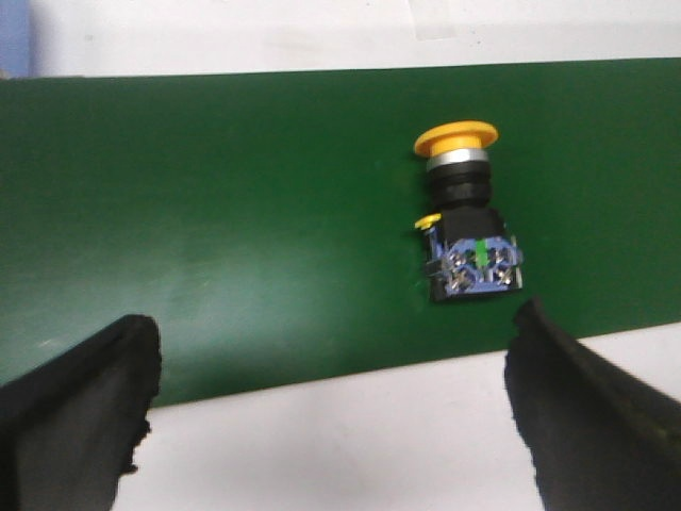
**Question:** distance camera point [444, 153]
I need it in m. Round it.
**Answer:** 0.26 m

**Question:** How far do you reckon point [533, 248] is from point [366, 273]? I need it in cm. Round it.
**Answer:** 9 cm

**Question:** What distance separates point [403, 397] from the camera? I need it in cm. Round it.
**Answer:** 31 cm

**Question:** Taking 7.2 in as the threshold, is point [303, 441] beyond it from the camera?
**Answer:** yes

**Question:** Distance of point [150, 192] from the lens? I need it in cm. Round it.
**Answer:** 24 cm

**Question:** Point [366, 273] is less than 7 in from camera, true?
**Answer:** no

